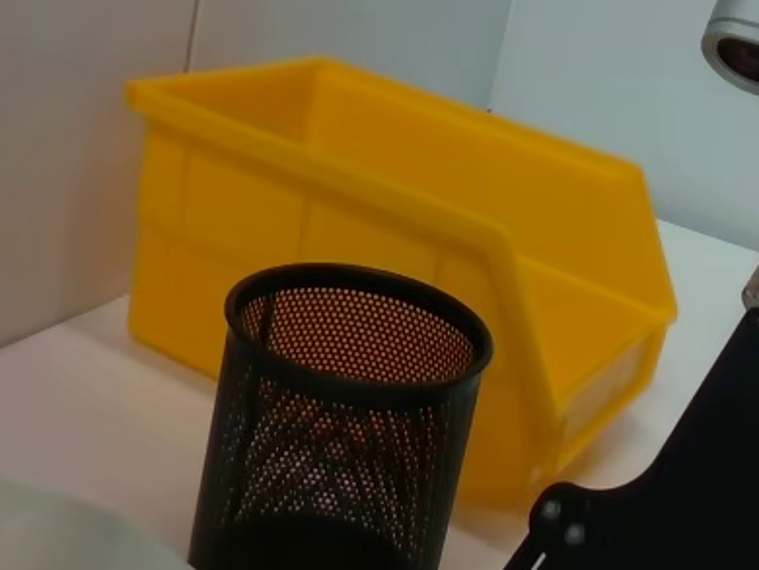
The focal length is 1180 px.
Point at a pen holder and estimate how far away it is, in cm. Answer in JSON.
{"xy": [349, 456], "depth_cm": 33.7}
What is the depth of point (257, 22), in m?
0.608
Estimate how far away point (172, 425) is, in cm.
47.9
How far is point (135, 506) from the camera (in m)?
0.424
